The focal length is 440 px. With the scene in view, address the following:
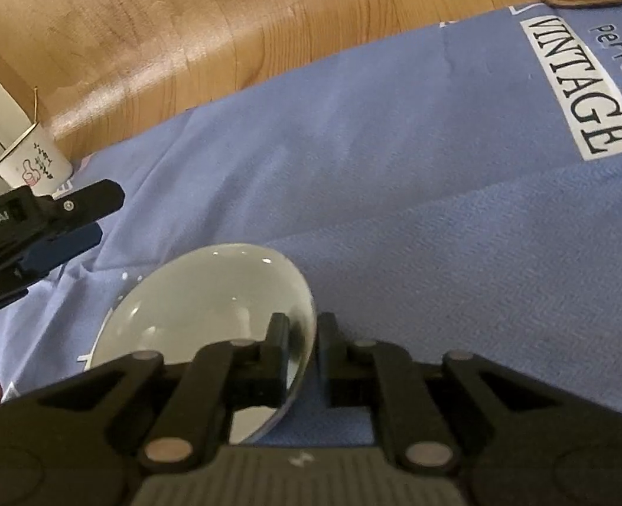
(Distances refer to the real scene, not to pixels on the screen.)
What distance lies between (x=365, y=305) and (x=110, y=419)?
0.122 m

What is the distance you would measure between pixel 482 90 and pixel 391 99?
0.061 m

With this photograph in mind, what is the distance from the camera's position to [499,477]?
0.164 feet

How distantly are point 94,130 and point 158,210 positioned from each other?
32.9cm

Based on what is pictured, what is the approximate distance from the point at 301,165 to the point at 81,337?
17.8cm

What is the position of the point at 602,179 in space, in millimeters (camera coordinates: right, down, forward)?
(119, -27, 148)

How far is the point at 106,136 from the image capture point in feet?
1.738

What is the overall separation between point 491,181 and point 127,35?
18.56 inches

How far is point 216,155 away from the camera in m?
0.327

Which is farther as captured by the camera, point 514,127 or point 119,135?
point 119,135

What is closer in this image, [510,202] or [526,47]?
[510,202]

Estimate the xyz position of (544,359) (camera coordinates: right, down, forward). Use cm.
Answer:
(7.4, 3.5, 12.2)

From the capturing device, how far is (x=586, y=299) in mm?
126

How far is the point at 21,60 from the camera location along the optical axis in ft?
1.634

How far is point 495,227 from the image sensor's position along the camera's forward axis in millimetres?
162

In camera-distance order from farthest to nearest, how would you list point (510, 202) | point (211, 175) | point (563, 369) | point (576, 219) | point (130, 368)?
1. point (211, 175)
2. point (510, 202)
3. point (576, 219)
4. point (563, 369)
5. point (130, 368)

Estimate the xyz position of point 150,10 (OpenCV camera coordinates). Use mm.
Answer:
(-184, -275, 426)

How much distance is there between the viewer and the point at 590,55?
7.99 inches

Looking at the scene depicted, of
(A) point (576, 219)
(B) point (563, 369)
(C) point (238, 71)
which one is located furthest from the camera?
(C) point (238, 71)

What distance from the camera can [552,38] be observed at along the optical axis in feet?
0.759

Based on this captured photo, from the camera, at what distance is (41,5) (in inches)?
16.62

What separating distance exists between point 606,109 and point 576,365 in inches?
5.30

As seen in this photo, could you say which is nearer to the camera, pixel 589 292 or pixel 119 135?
pixel 589 292
